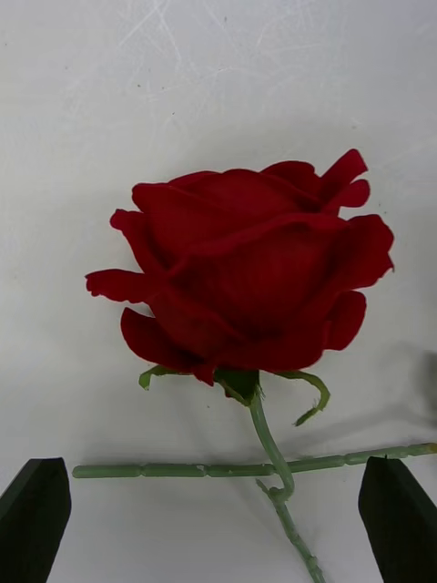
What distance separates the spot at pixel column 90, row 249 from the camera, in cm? Looks like 14.6cm.
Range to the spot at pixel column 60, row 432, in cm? I'd estimate 16.5cm.
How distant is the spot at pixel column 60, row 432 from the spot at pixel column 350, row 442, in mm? Around 141mm, point to point.
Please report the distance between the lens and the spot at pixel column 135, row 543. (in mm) I'd estimate 184mm.
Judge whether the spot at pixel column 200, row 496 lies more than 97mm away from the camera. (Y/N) Y.
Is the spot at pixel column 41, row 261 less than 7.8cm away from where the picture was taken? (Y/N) N.
